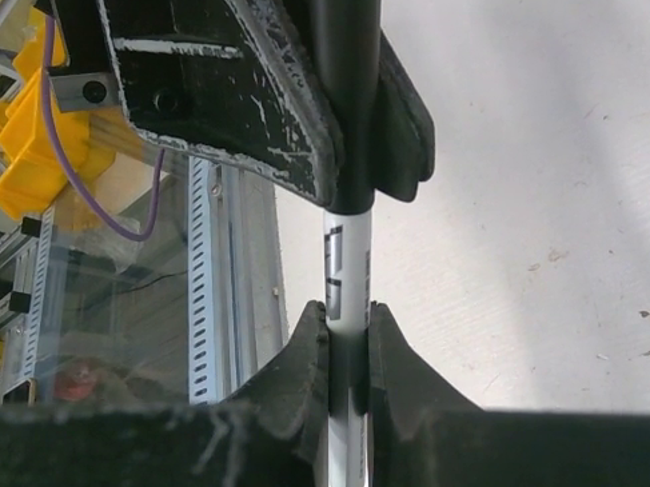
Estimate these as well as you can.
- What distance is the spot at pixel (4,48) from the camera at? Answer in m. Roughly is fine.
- Estimated at 2.11 meters.
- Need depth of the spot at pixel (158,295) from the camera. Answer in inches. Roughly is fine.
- Looks like 22 inches.
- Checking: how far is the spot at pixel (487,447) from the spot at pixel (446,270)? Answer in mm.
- Somewhere around 293 millimeters.
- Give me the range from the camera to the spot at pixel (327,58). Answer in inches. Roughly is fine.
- 3 inches, roughly.
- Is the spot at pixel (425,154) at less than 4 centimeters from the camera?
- no
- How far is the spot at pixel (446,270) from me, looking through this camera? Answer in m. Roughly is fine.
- 0.32 meters from the camera.
